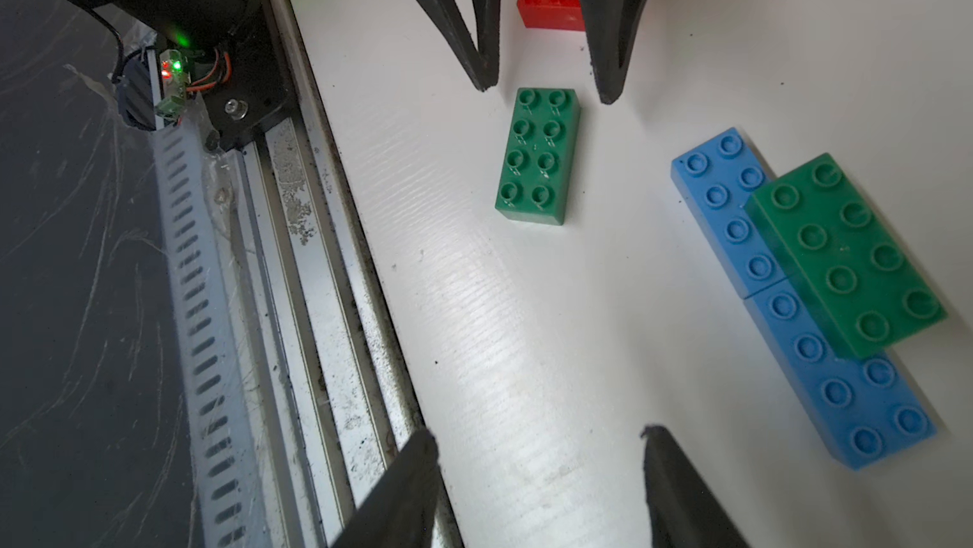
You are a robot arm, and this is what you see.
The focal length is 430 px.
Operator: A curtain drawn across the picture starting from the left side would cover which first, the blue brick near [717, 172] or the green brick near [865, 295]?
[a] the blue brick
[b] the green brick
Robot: [a] the blue brick
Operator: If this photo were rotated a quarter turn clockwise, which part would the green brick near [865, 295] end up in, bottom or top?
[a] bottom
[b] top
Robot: [a] bottom
